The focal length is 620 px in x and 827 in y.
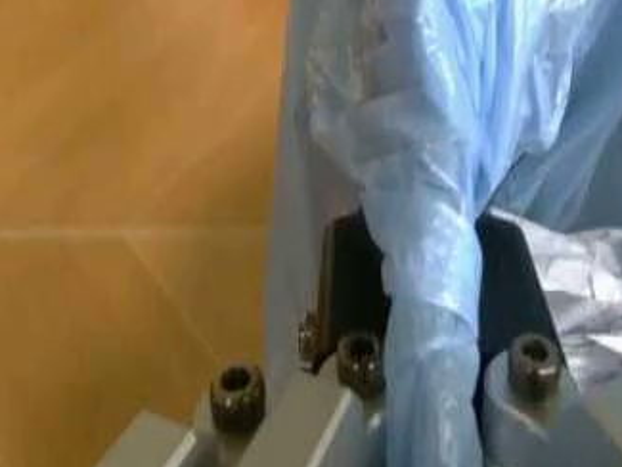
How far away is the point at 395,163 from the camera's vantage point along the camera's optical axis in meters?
0.10

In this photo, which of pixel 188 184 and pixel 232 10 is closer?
pixel 188 184

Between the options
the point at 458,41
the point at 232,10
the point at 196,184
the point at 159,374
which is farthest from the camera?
the point at 232,10

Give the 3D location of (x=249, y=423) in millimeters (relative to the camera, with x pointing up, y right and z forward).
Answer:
(-21, -9, 94)

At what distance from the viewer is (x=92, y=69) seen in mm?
567

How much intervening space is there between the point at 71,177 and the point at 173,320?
13.5 cm

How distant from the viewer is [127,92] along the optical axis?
1.827 ft

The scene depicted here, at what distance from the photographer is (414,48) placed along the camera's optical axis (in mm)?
99

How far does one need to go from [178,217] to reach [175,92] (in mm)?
95

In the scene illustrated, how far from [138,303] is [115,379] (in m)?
0.05

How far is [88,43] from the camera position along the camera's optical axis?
0.58 metres

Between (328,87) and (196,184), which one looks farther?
(196,184)

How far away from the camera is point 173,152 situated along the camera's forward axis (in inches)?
21.00

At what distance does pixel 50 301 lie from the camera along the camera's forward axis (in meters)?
0.49

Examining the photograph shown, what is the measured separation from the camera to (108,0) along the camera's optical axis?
1.952 ft

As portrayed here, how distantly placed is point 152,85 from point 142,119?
1.12 inches

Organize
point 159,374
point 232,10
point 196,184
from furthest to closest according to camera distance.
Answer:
point 232,10
point 196,184
point 159,374

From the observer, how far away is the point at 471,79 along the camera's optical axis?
102 millimetres

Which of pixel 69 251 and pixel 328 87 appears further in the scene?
pixel 69 251

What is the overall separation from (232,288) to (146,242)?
0.252ft

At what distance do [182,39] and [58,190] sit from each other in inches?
5.84

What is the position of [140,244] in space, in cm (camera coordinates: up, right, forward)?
(-0.6, -13.4, 50.5)

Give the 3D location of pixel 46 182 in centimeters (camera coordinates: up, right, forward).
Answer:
(3.2, -21.6, 52.8)
